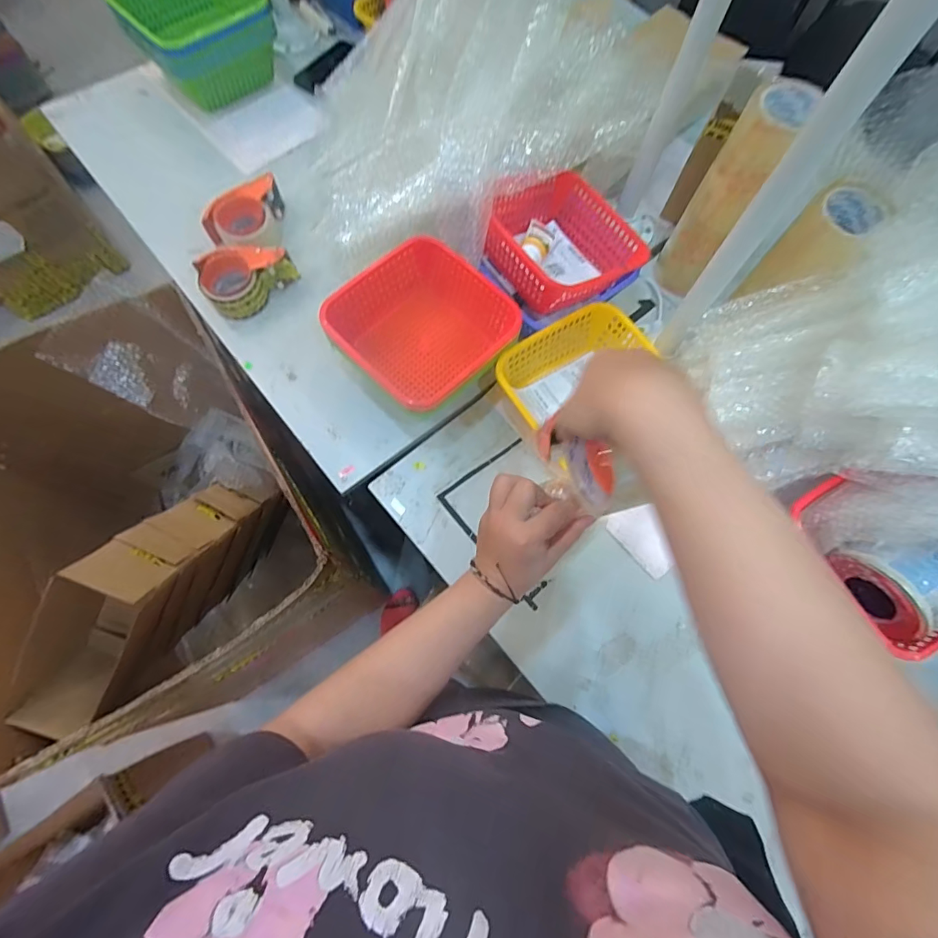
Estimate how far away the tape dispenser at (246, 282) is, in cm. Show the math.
Edges: (196, 276), (299, 276)
Physical size ≈ 16.7 cm
Size in the image = 299 - 196 = 103 px
Focal length ≈ 470 px
Distance = focal length * physical size / size in the image = 470 * 16.7 / 103 = 76.2 cm
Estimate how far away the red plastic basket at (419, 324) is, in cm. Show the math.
Edges: (366, 267), (475, 375)
Physical size ≈ 23.3 cm
Size in the image = sqrt((475 - 366)^2 + (375 - 267)^2) = 153 px
Distance = focal length * physical size / size in the image = 470 * 23.3 / 153 = 71.6 cm
